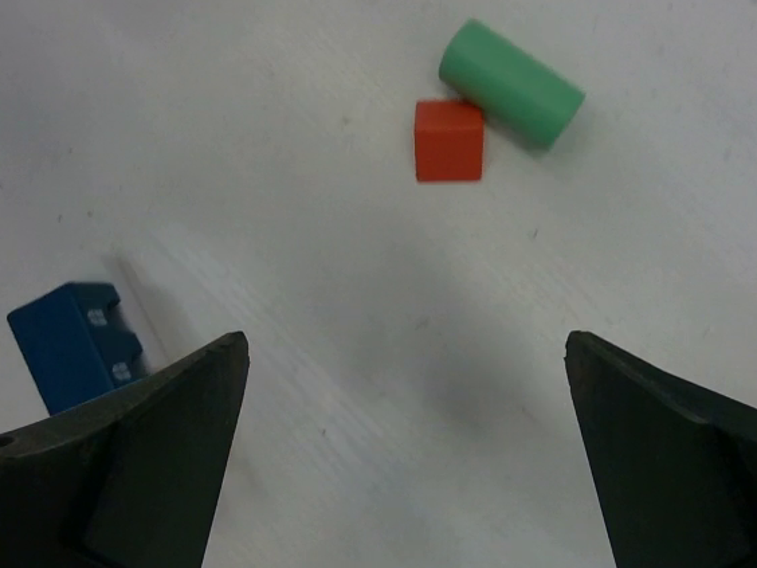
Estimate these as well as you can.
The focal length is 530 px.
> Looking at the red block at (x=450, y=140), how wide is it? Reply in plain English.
The red block at (x=450, y=140) measures 3.0 cm across.
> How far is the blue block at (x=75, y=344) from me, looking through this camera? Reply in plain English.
The distance from the camera to the blue block at (x=75, y=344) is 20.4 cm.
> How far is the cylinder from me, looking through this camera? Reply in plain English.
From where the picture was taken, the cylinder is about 21.5 cm away.
